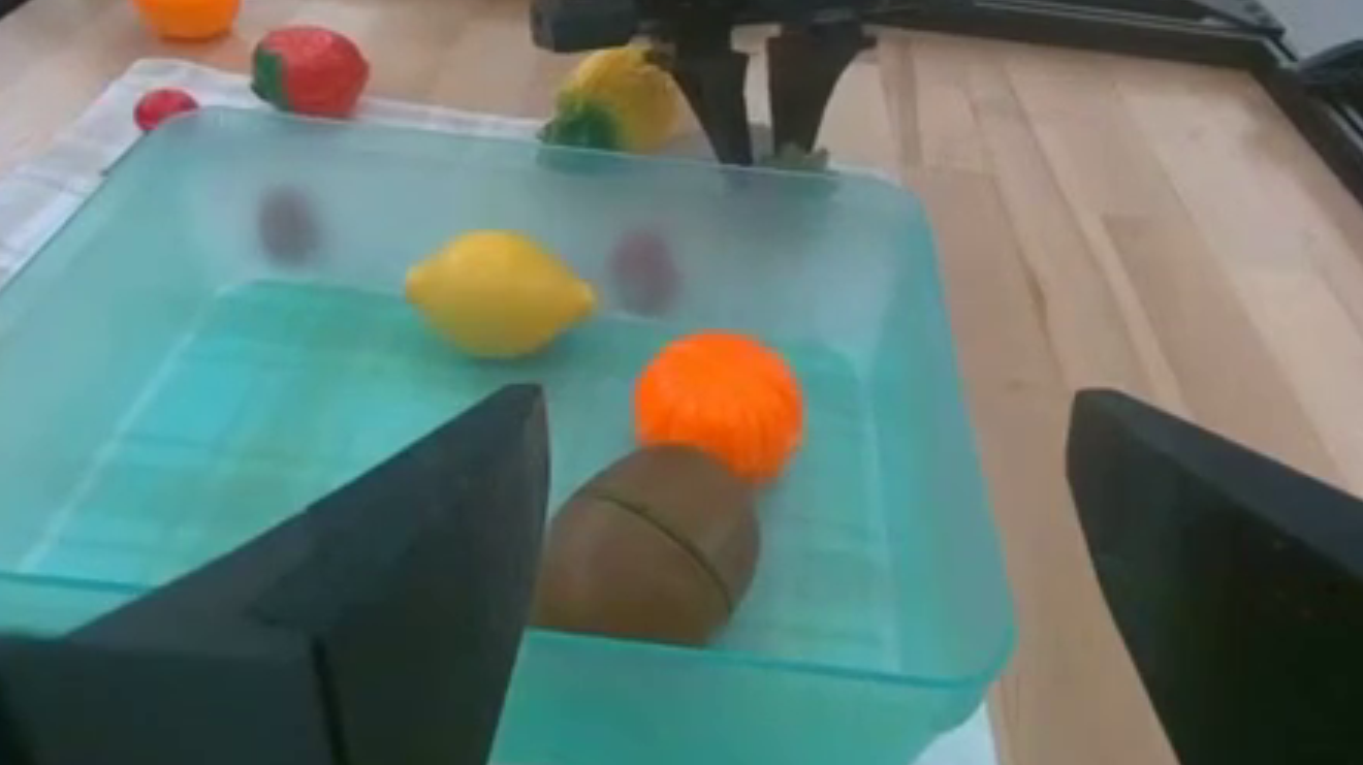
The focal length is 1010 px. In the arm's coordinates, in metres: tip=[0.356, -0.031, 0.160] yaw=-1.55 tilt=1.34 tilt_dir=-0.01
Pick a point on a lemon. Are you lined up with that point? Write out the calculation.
Lemon: at (497, 295)
Going straight down, the gripper lands: below the picture
Offset right in the picture ~ -0.063 m
Offset up in the picture ~ 0.190 m
Picture right, in the arm's axes = (cos(yaw), sin(yaw)) = (cos(-1.55), sin(-1.55)) = (0.021, -1.000)
Picture up, in the arm's axes = (-sin(yaw), cos(yaw)) = (1.000, 0.021)
Move = offset right * picture right + offset up * picture up = -0.063 * (0.021, -1.000) + 0.190 * (1.000, 0.021) = (0.189, 0.067) m
Goal = tip + move = (0.356, -0.031) + (0.189, 0.067) = (0.545, 0.036) m
Length of the move = sqrt(0.189**2 + 0.067**2) = 0.201 m
Lined up (within 0.02 m)? 0.201 >= 0.02, so no
